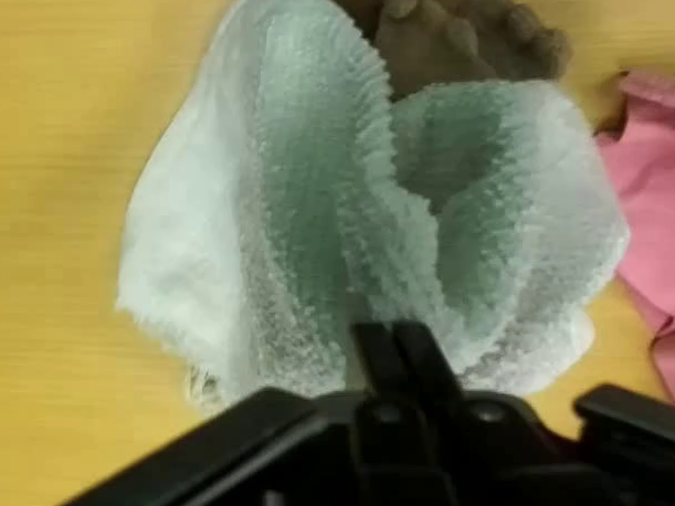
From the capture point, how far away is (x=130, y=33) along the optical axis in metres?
0.405

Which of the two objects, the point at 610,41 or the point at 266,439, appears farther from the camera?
the point at 610,41

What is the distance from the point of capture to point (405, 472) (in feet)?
0.338

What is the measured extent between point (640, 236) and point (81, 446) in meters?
0.336

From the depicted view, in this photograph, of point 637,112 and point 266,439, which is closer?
point 266,439

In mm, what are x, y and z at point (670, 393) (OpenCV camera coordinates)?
(175, 75, 446)

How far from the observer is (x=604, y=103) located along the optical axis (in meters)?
0.404

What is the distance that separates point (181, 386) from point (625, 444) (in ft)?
1.206

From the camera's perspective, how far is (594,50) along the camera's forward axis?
15.69 inches

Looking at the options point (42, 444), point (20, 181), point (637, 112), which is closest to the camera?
point (637, 112)

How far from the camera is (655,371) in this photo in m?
0.443

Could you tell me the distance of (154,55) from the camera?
408 millimetres

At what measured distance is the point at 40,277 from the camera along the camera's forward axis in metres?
0.449

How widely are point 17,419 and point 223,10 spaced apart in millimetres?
274

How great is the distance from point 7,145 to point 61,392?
15.0 cm

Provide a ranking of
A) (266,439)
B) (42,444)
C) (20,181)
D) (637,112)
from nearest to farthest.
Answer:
(266,439)
(637,112)
(20,181)
(42,444)

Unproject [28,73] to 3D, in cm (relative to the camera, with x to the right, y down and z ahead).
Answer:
(-16.1, -9.3, 41.4)

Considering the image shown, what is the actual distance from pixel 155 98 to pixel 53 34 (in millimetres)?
60

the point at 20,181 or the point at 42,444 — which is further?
the point at 42,444

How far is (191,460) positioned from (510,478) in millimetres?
43

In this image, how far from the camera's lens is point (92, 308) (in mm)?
453

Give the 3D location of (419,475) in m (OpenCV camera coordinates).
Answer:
(0.010, 0.028, 0.102)

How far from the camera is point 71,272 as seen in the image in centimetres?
44.7
